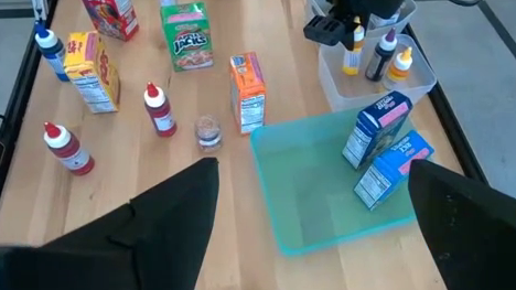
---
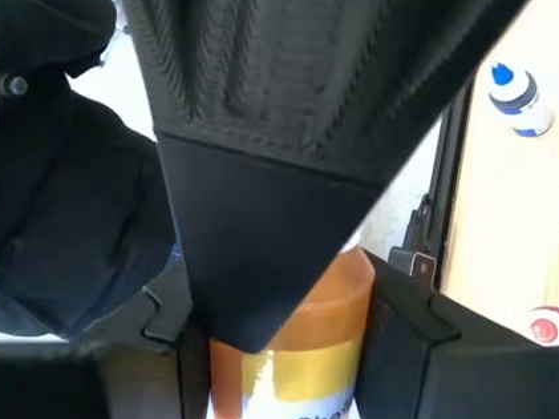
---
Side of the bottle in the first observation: left.
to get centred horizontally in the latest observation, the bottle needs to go left.
